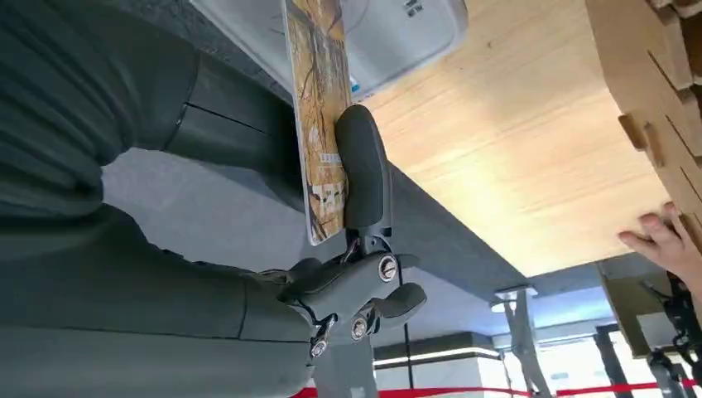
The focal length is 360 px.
The surface at (x=516, y=123) — depth? Measure in cm.
approximately 24.3 cm
What's the depth to the surface at (x=249, y=212)? Measure in cm.
approximately 190.8 cm
Is the gap between the camera and the surface at (x=346, y=354) smaller than 60 cm? Reply YES or NO.
NO
Which has the lower depth value, the surface at (x=653, y=208) or the surface at (x=505, y=18)?
the surface at (x=505, y=18)
For this image, determine the depth of the surface at (x=400, y=83). Measure in cm.
approximately 20.9 cm
Give me the depth of the surface at (x=195, y=255). Measure in cm.
approximately 237.3 cm
what is distance between the surface at (x=505, y=18) and the surface at (x=653, y=208)
Measure in cm.
approximately 31.3 cm
Estimate the real-world distance between the surface at (x=346, y=354) and the surface at (x=516, y=123). Measure in cm.
approximately 105.9 cm
